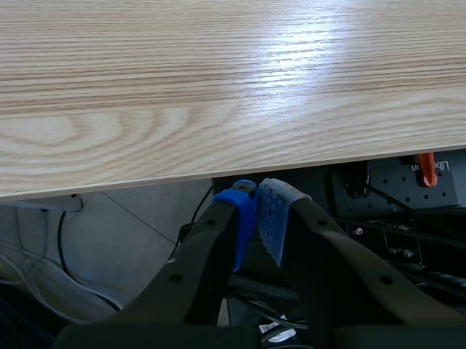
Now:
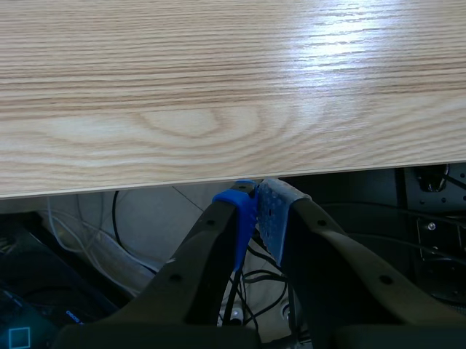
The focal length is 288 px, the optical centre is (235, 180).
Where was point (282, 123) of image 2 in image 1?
[148, 128]
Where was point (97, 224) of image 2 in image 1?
[40, 252]
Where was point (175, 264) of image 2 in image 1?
on the gripper
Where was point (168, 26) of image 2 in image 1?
[27, 32]
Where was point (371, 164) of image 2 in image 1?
[241, 165]
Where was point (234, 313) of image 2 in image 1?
hidden
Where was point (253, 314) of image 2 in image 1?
hidden
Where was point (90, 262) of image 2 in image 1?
[32, 295]
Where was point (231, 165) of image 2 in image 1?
[93, 171]
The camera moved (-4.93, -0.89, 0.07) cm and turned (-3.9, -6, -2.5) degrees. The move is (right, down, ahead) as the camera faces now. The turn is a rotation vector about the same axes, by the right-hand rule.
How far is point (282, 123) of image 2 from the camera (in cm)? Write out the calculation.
In image 1: (148, 128)
Lens distortion: small
Without the rotation = (148, 128) rotated by (3.9, 6, 2.5) degrees = (182, 106)
Shift in x = 182 − 282 = -100 px
Pixels from centre = 182 − 235 = -53 px
Depth = (focal length × move right − pixels from centre × move ahead) ÷ shift = (288 × (-4.93) − (-53) × 0.07) ÷ (-100) = (-1419.84 − (-3.71)) ÷ (-100) = -1416.13 ÷ (-100) = 14.2 cm
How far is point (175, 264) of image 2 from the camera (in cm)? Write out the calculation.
In image 1: it moves with the camera, so can't triangulate
Depth by eye ≈ 7.3 cm
